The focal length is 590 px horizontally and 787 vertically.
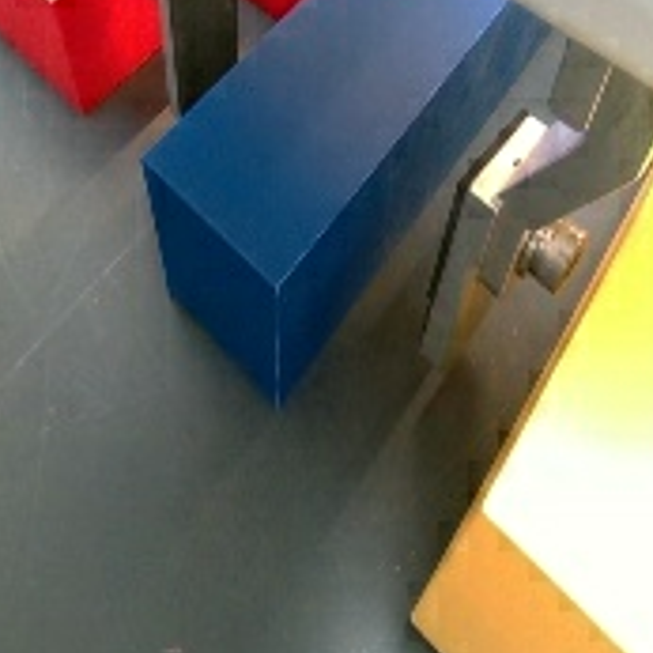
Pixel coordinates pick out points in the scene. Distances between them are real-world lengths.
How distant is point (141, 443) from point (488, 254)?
0.266 ft

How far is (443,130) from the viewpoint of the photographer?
0.476 ft

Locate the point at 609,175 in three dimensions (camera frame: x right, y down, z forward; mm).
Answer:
(47, -19, 101)

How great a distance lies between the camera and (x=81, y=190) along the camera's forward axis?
158 millimetres

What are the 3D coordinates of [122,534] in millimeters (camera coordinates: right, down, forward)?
(-43, 33, 122)

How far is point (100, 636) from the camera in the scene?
114 millimetres

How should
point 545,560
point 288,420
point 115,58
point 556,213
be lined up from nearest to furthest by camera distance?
point 545,560
point 556,213
point 288,420
point 115,58

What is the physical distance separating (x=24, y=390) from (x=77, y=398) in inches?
0.51

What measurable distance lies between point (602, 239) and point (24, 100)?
168 mm

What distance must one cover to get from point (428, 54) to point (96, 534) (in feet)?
0.349

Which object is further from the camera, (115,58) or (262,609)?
(115,58)

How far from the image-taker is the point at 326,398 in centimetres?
13.8

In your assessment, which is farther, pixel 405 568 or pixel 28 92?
pixel 28 92

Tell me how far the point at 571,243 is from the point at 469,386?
0.033 metres

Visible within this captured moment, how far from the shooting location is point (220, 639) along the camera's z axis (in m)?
0.116

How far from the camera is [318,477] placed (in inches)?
5.14

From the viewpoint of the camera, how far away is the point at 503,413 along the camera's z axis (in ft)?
0.458

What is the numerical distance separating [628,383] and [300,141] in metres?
0.068

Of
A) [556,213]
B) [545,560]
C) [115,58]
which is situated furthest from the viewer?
[115,58]

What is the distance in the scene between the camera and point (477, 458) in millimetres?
135

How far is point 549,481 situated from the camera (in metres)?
0.076

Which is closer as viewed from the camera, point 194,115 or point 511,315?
point 194,115

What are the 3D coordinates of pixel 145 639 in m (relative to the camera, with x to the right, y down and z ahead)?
(-0.036, 0.046, 0.114)
